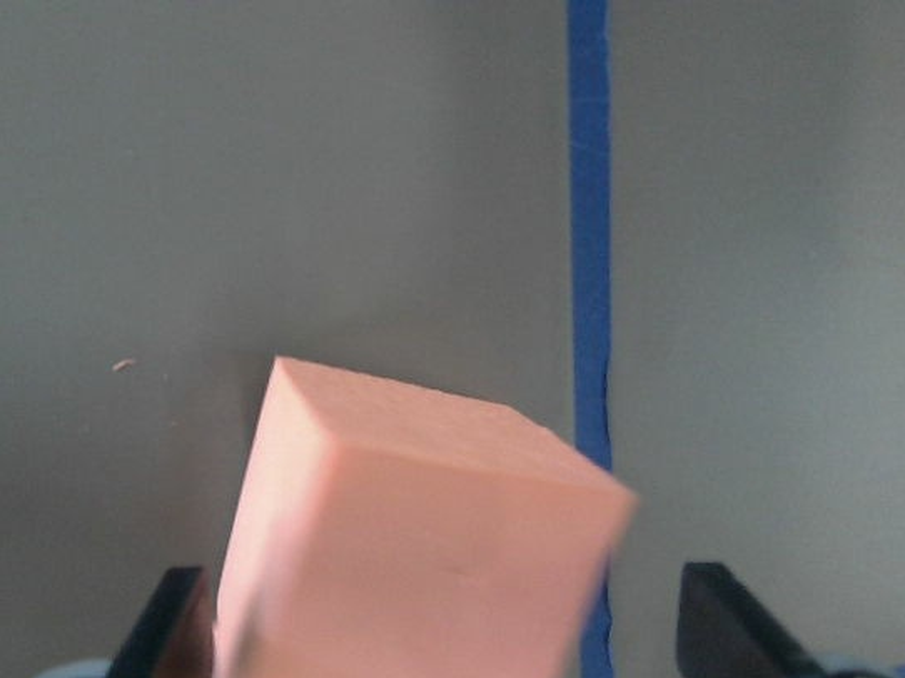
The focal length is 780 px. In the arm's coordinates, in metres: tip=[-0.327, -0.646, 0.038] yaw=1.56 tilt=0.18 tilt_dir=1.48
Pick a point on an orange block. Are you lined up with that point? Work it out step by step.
Orange block: pixel (423, 543)
Where the gripper would land: (442, 588)
Error right in the picture ≈ -0.009 m
Error up in the picture ≈ 0.022 m
Picture right, in the arm's axes = (cos(yaw), sin(yaw)) = (cos(1.56), sin(1.56)) = (0.011, 1.000)
Picture up, in the arm's axes = (-sin(yaw), cos(yaw)) = (-1.000, 0.011)
Move = error right × picture right + error up × picture up = -0.009 × (0.011, 1.000) + 0.022 × (-1.000, 0.011) = (-0.022, -0.009) m
New position = tip + move = (-0.327, -0.646) + (-0.022, -0.009) = (-0.349, -0.655) m
Length of the move = √((-0.022)² + (-0.009)²) = 0.024 m
Lined up (within 0.02 m)? 0.024 ≥ 0.02, so no
